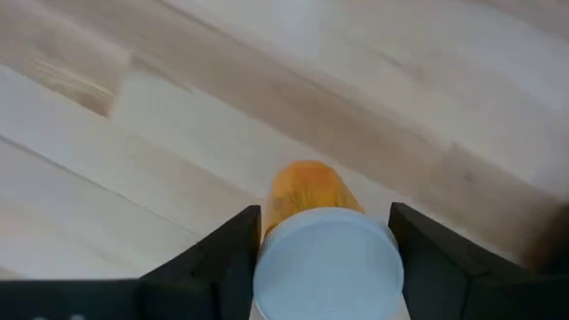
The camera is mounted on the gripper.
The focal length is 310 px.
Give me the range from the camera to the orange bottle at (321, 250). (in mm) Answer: Close to 81 millimeters.
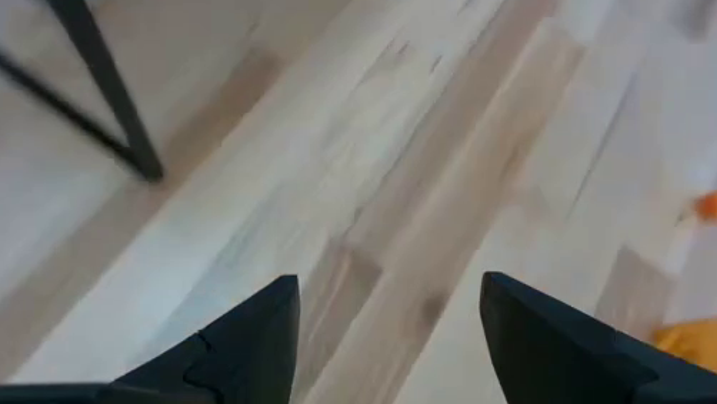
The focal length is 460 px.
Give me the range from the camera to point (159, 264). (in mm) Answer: Close to 262 millimeters.
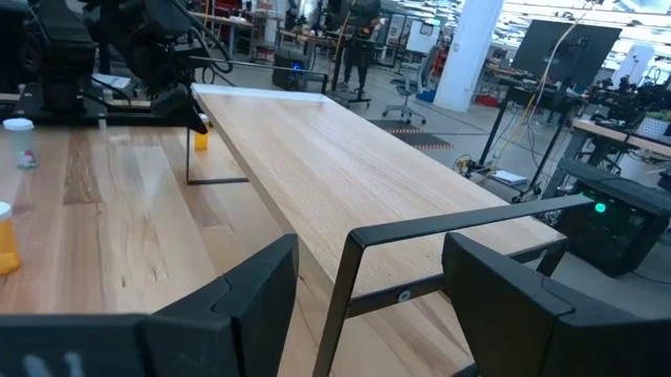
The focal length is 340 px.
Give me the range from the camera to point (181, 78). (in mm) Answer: Close to 478 millimeters.
